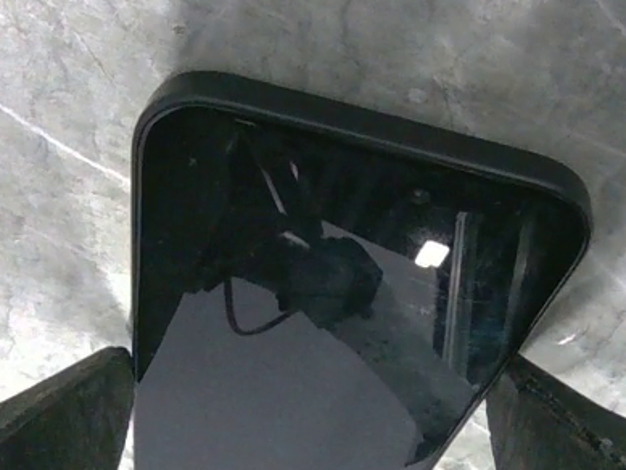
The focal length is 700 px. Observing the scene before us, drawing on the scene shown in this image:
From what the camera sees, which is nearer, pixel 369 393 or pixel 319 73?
pixel 319 73

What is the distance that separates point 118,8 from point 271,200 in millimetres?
35

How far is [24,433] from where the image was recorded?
9.7 centimetres

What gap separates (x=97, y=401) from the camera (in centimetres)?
12.6

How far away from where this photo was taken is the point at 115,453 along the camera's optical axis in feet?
0.445

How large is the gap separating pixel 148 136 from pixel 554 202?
62 millimetres

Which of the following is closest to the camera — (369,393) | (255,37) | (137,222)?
(255,37)

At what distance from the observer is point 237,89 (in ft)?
0.335

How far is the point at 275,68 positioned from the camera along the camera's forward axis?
0.102 metres

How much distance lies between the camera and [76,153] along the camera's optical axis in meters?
0.117

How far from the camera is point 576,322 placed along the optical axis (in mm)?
135

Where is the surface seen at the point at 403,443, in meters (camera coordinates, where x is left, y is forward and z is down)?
(-0.021, 0.159, 0.048)

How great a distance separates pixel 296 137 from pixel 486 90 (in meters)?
0.028

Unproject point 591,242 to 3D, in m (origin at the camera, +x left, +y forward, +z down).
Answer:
(-0.048, 0.120, 0.001)

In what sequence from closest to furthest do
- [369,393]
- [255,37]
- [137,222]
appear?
1. [255,37]
2. [137,222]
3. [369,393]

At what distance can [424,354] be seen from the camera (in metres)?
0.135

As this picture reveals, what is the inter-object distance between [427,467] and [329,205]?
8.6 centimetres

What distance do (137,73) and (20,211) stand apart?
41 millimetres

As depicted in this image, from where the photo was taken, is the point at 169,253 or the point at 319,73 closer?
the point at 319,73

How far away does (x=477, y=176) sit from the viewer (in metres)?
0.104

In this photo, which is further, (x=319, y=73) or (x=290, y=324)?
(x=290, y=324)

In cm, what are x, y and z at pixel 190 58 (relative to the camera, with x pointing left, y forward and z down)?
(1.7, 10.2, -2.5)

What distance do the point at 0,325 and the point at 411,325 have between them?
9.0 centimetres
